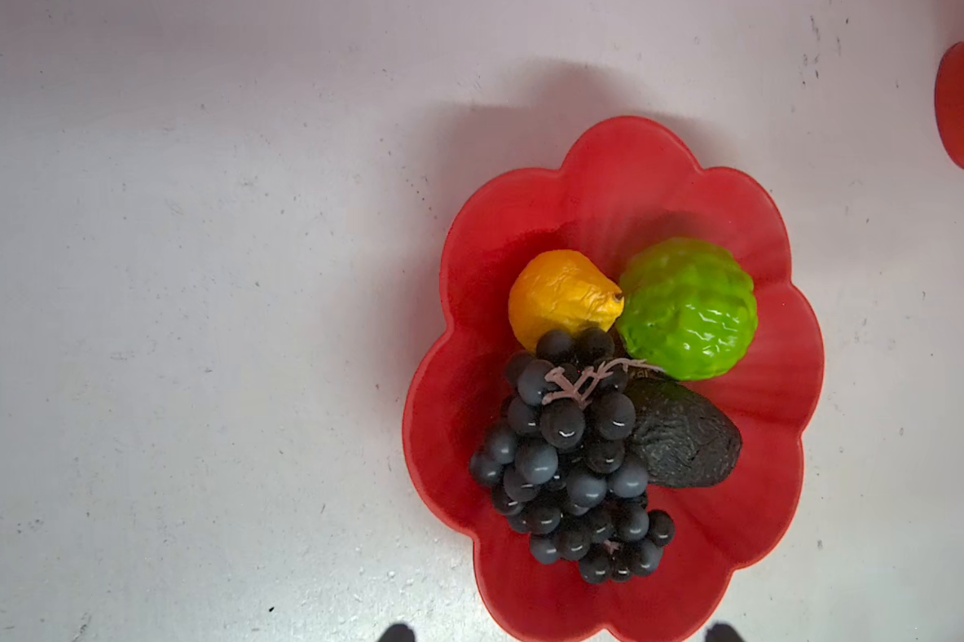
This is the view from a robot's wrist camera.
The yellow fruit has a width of fifty-three millimetres.
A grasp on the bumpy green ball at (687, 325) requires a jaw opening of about seventy-five millimetres.
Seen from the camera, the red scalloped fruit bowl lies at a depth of two hundred ninety-nine millimetres.
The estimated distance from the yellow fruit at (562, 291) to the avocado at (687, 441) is ninety-eight millimetres.
